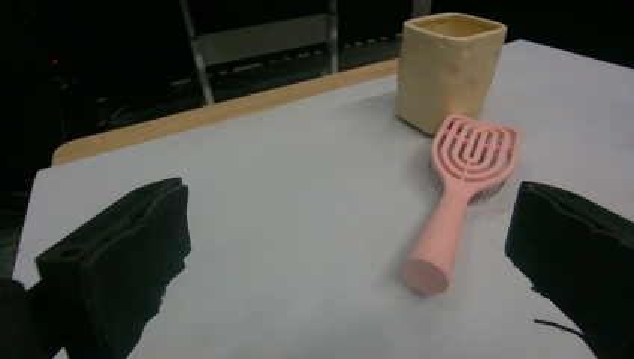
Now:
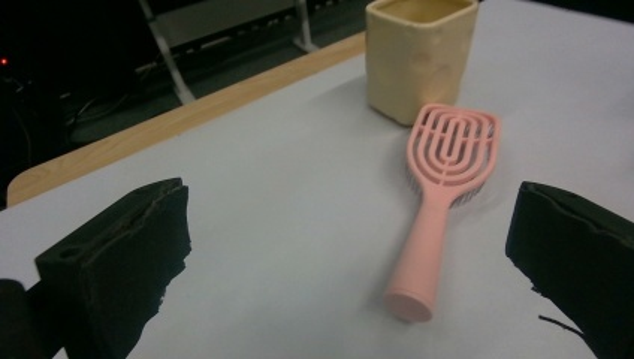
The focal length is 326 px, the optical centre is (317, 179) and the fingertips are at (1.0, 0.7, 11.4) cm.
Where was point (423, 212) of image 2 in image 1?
[444, 202]
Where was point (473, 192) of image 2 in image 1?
[491, 192]
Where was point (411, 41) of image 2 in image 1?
[444, 53]
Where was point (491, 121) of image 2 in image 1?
[512, 134]
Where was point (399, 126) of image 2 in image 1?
[424, 135]
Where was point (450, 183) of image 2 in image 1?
[471, 179]
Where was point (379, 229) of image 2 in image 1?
[399, 217]
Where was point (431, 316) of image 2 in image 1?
[448, 285]
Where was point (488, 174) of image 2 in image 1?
[507, 176]
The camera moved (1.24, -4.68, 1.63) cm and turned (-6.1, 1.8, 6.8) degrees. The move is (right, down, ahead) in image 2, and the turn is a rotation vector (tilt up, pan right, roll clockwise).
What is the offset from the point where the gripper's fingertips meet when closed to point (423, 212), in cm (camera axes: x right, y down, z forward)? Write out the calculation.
In image 1: (444, 202)
Lens distortion: small
With the camera's turn undone = (444, 202) rotated by (6.1, -1.8, -6.8) degrees = (432, 153)
Shift in y = 153 − 212 = -59 px
Pixels from centre = 153 − 179 = -26 px
Depth = (focal length × move down − pixels from centre × move ahead) ÷ shift = (326 × (-4.68) − (-26) × 1.63) ÷ (-59) = (-1525.68 − (-42.38)) ÷ (-59) = -1483.3 ÷ (-59) = 25.1 cm
Right of the camera = (x − centre x) × depth ÷ focal length = (423 − 317) × 25.1 ÷ 326 = 8.2 cm
Down from the camera = (y − centre y) × depth ÷ focal length = (212 − 179) × 25.1 ÷ 326 = 2.5 cm
Offset = (right, down, depth) − fingertips = (8.2, 2.5, 25.1) − (1.0, 0.7, 11.4) = (7.2, 1.8, 13.7) cm
Would the fingertips close on that exact spot? no
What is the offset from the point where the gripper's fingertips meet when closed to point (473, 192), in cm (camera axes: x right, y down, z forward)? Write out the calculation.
In image 1: (491, 192)
Lens distortion: small
With the camera's turn undone = (491, 192) rotated by (6.1, -1.8, -6.8) degrees = (477, 138)
Shift in y = 138 − 192 = -54 px
Pixels from centre = 138 − 179 = -41 px
Depth = (focal length × move down − pixels from centre × move ahead) ÷ shift = (326 × (-4.68) − (-41) × 1.63) ÷ (-54) = (-1525.68 − (-66.83)) ÷ (-54) = -1458.85 ÷ (-54) = 27.0 cm
Right of the camera = (x − centre x) × depth ÷ focal length = (473 − 317) × 27.0 ÷ 326 = 12.9 cm
Down from the camera = (y − centre y) × depth ÷ focal length = (192 − 179) × 27.0 ÷ 326 = 1.1 cm
Offset = (right, down, depth) − fingertips = (12.9, 1.1, 27.0) − (1.0, 0.7, 11.4) = (11.9, 0.4, 15.6) cm
Would the fingertips close on that exact spot? no
